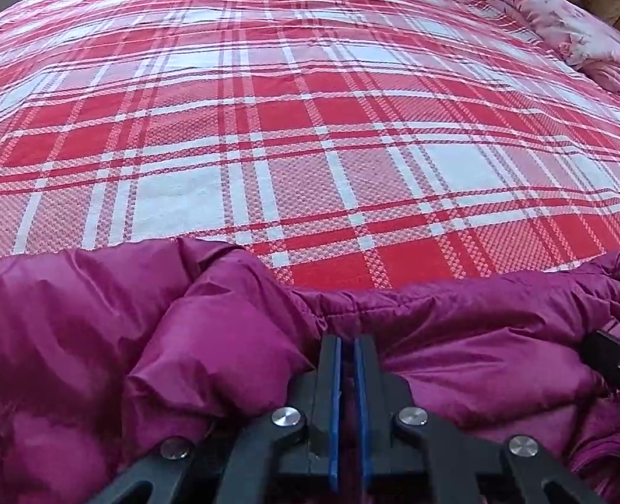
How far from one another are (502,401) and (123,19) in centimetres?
49.0

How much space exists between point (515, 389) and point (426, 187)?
112mm

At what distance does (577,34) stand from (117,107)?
820 mm

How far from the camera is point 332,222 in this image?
0.154 meters

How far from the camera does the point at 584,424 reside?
83 mm

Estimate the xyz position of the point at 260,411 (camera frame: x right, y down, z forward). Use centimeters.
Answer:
(-1.2, 3.8, 7.8)

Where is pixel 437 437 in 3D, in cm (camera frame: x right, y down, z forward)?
(2.6, 3.9, 6.5)

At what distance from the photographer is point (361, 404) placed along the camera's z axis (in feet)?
0.270

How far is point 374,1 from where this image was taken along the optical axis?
1.576 ft

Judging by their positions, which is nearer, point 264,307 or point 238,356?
point 238,356

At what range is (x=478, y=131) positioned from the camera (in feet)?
0.738

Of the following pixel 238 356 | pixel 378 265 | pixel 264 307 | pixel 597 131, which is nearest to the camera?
pixel 238 356

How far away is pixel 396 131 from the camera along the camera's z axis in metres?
0.206

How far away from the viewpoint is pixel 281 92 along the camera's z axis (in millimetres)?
220

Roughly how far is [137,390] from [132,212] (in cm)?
9.3

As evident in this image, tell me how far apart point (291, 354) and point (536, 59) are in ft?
2.120

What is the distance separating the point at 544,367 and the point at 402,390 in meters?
0.057

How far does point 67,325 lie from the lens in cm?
7.9

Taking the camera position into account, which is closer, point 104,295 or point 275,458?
point 275,458

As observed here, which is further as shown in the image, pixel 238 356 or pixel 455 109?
pixel 455 109

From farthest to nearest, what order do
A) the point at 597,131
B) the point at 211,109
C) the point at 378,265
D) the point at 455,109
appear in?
the point at 597,131
the point at 455,109
the point at 211,109
the point at 378,265

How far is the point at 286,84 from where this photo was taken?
22.9 centimetres

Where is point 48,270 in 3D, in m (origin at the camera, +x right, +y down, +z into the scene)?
(-0.078, 0.006, 0.085)
